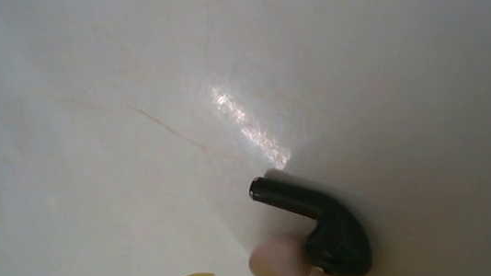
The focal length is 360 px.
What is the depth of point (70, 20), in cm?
10.8
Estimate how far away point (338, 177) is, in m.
0.081
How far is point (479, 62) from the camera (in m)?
0.061
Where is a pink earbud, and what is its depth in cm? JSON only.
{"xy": [279, 262], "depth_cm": 8.7}
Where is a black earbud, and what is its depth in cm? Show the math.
Position in the image: (336, 247)
Edges: (279, 181), (364, 275)
Span in pixels = √((364 − 279)² + (275 − 181)²) = 127 px
Real span ≈ 2.8 cm
Distance from the camera = focal length × real span / span in pixels = 360 × 2.8 / 127 = 7.9 cm
